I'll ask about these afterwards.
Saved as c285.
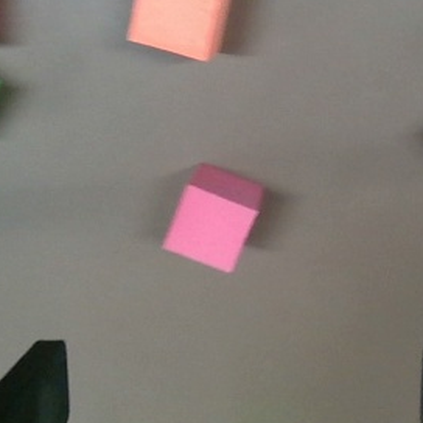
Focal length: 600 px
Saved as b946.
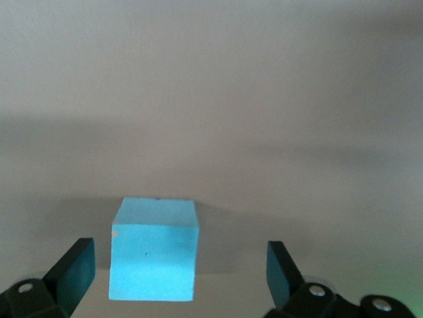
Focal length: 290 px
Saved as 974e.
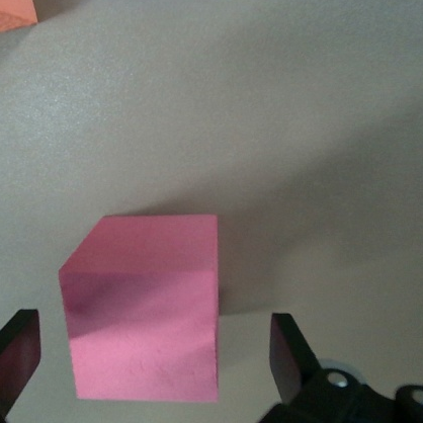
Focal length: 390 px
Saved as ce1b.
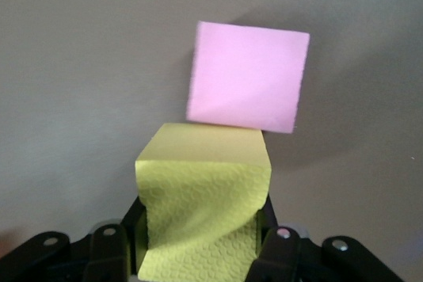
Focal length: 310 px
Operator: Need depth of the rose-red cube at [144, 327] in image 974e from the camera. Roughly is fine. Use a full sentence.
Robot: In camera coordinates, the rose-red cube at [144, 327] in image 974e has a depth of 6 in.
